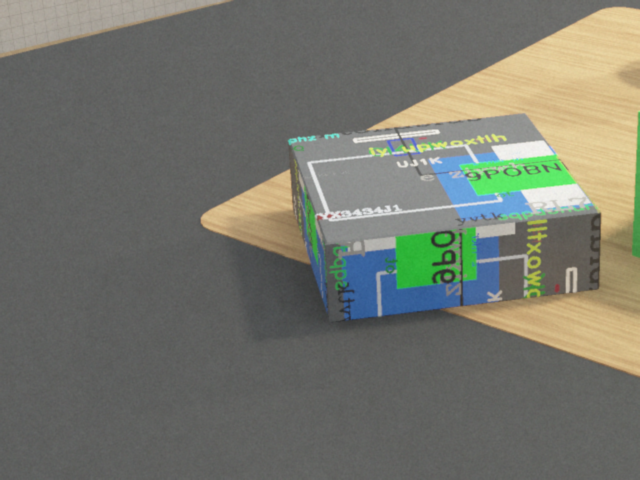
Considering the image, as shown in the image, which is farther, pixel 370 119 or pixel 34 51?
pixel 34 51

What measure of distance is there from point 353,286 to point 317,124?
24.6cm

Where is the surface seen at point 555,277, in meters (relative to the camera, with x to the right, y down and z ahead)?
(0.109, 0.017, 0.698)

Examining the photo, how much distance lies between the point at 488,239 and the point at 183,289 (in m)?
0.151

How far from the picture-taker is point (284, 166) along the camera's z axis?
2.811 ft

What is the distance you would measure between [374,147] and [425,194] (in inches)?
2.52

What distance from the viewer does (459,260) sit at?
0.686 m

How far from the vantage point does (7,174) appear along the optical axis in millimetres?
868

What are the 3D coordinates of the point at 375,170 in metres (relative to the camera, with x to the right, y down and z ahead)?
(0.027, -0.034, 0.741)

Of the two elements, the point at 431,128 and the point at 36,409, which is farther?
the point at 431,128

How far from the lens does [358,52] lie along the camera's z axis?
3.361 feet

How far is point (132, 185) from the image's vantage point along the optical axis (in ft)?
2.771

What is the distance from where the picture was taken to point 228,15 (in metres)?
1.114

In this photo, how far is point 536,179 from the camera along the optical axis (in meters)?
0.721

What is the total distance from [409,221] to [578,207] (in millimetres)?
78

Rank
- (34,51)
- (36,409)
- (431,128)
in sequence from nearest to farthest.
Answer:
1. (36,409)
2. (431,128)
3. (34,51)

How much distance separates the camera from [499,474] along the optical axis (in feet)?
1.901

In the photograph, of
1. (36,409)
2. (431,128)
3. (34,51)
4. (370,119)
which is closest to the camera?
(36,409)

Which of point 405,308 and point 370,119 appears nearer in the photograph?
point 405,308

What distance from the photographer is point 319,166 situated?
0.749 metres

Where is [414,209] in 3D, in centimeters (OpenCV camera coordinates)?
(4.4, -1.4, 69.8)

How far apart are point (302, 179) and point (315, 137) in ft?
0.170

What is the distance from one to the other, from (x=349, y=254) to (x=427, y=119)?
0.817 ft
